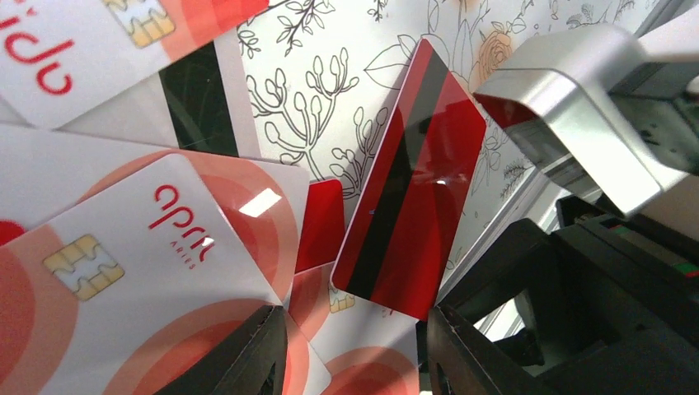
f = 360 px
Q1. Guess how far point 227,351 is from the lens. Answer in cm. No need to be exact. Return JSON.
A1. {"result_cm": 7}

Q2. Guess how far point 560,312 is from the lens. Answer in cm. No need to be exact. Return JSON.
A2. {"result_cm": 13}

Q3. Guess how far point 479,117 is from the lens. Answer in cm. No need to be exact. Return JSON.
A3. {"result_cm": 14}

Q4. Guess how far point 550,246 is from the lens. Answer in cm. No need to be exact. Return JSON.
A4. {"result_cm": 12}

